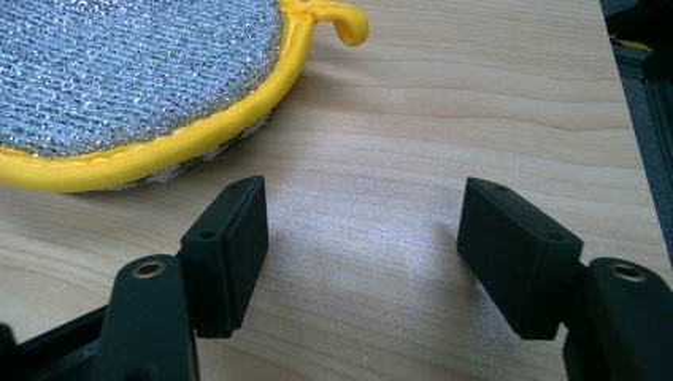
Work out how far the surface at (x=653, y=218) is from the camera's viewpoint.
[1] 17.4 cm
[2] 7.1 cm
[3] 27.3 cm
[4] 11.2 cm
4
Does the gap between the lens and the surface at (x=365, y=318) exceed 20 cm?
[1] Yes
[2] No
2
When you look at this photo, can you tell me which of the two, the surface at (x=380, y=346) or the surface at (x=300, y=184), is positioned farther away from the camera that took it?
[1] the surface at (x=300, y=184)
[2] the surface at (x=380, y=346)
1
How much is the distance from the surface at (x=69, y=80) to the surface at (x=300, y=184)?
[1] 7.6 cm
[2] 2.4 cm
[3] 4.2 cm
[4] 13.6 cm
1
